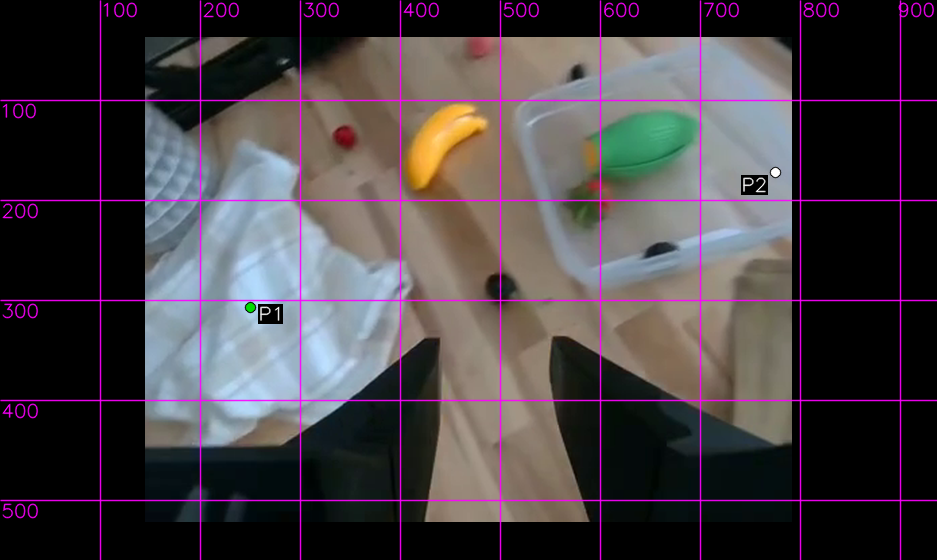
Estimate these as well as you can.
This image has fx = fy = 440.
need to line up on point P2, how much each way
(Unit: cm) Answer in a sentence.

Move 24.3 cm to the right and 1.4 cm up.

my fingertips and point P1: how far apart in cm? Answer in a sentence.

Point P1 is 29.0 cm away.

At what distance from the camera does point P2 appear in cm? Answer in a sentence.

I'd estimate 34.8 cm.

